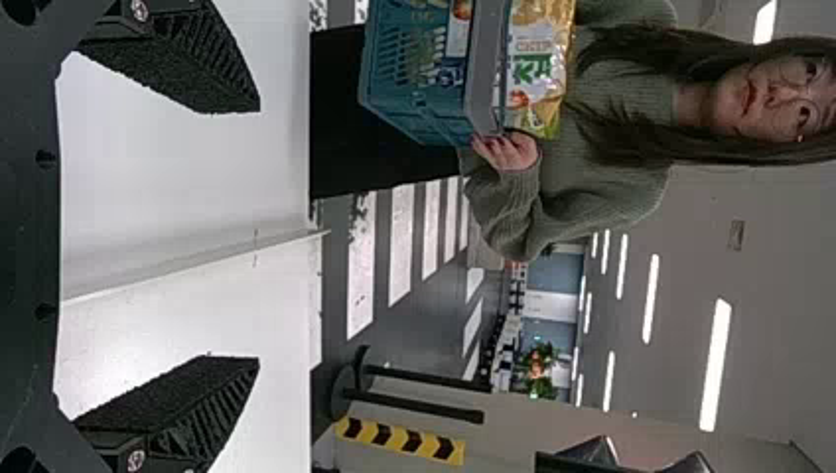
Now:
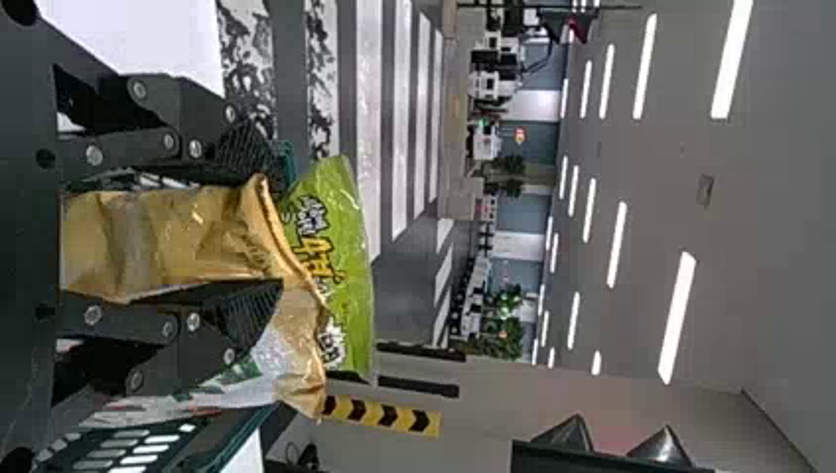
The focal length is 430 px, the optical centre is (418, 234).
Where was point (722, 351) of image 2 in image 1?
[765, 400]
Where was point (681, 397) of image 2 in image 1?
[723, 442]
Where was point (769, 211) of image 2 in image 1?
[802, 251]
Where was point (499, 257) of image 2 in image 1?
[530, 316]
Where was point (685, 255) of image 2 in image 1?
[720, 302]
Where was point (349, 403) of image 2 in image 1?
[375, 427]
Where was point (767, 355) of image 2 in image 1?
[814, 400]
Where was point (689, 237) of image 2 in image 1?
[723, 281]
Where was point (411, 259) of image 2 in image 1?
[440, 303]
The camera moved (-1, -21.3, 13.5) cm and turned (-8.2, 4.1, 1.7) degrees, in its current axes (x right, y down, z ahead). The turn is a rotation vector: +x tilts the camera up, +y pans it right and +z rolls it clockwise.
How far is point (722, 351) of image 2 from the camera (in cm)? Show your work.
Match in image 1: (765, 400)
Lens distortion: small
With the camera's turn undone = (765, 400) rotated by (8.2, -4.1, -1.7) degrees = (708, 317)
Disparity in y = 317 - 351 = -34 px
Pixels from centre = 317 - 234 = 83 px
Depth = (focal length * move down - pixels from centre * move ahead) / disparity = (430 * (-21.3) - 83 * 13.5) / (-34) = (-9159 - 1120.5) / (-34) = -10279.5 / (-34) = 302.3 cm
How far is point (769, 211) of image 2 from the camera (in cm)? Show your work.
Match in image 1: (802, 251)
Lens distortion: small
With the camera's turn undone = (802, 251) rotated by (8.2, -4.1, -1.7) degrees = (752, 180)
Disparity in y = 180 - 211 = -31 px
Pixels from centre = 180 - 234 = -54 px
Depth = (focal length * move down - pixels from centre * move ahead) / disparity = (430 * (-21.3) - (-54) * 13.5) / (-31) = (-9159 - (-729)) / (-31) = -8430 / (-31) = 271.9 cm
